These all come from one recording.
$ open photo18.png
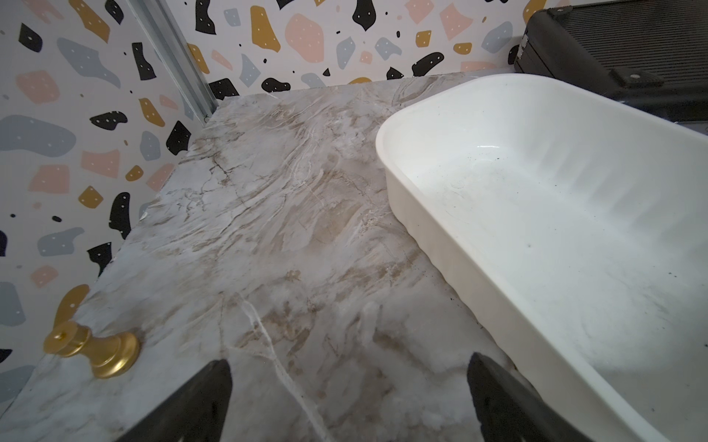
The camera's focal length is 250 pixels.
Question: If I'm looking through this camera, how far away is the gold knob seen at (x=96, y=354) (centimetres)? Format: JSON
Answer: {"estimate_cm": 15.6}

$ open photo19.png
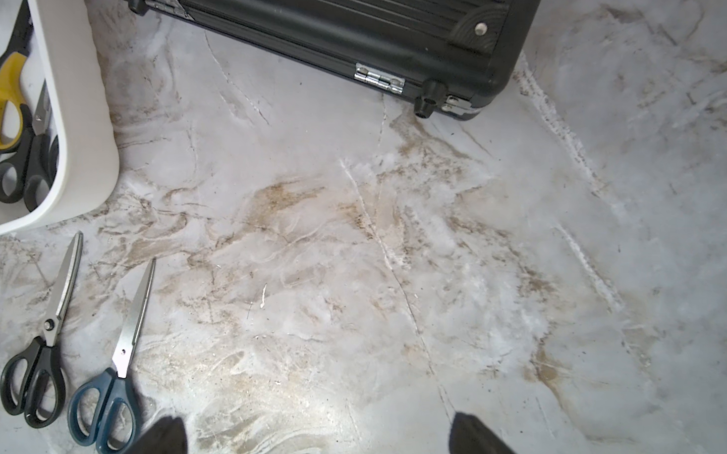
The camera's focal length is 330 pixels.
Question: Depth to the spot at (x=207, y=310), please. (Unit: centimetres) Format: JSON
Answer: {"estimate_cm": 26.1}

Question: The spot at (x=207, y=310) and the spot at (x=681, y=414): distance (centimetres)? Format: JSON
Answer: {"estimate_cm": 35.0}

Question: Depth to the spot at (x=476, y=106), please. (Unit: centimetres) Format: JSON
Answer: {"estimate_cm": 21.6}

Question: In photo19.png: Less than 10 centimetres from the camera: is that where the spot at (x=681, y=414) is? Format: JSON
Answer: {"estimate": false}

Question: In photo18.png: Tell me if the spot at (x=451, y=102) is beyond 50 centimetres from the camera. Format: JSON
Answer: {"estimate": false}

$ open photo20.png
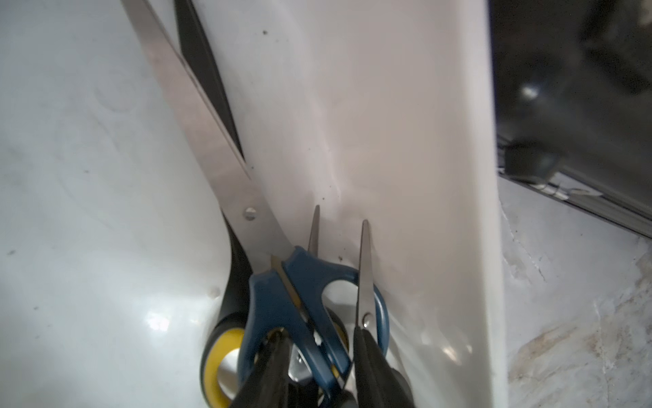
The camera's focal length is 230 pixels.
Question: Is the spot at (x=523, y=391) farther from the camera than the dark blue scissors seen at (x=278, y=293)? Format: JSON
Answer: {"estimate": true}

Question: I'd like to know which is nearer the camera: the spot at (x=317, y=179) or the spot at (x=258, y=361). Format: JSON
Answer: {"estimate": "spot at (x=258, y=361)"}

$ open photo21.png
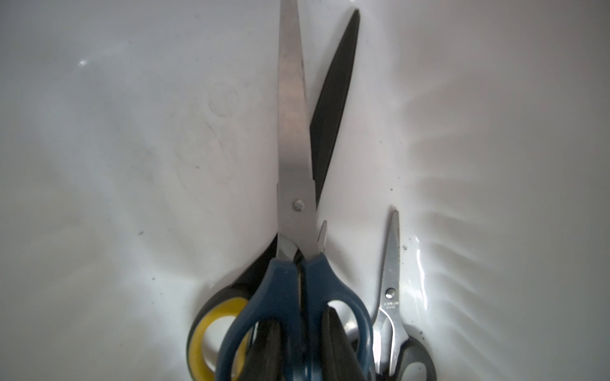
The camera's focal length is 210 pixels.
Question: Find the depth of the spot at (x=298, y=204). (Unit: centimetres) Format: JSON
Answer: {"estimate_cm": 7.7}

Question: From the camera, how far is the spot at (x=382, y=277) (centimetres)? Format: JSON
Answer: {"estimate_cm": 10.6}

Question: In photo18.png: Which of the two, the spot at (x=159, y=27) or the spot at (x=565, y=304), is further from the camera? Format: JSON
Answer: {"estimate": "spot at (x=159, y=27)"}

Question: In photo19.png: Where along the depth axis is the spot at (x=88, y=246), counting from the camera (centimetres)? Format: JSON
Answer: {"estimate_cm": 26.4}

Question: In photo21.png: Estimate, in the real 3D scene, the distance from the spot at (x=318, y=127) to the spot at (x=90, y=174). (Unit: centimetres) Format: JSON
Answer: {"estimate_cm": 9.3}

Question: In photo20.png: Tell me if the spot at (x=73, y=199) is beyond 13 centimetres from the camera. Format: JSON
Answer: {"estimate": false}

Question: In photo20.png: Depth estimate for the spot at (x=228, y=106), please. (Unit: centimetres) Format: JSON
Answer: {"estimate_cm": 8.5}

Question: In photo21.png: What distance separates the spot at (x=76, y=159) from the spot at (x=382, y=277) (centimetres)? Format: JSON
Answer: {"estimate_cm": 13.9}

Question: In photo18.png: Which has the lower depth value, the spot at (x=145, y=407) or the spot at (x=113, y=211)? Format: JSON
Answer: {"estimate": "spot at (x=145, y=407)"}

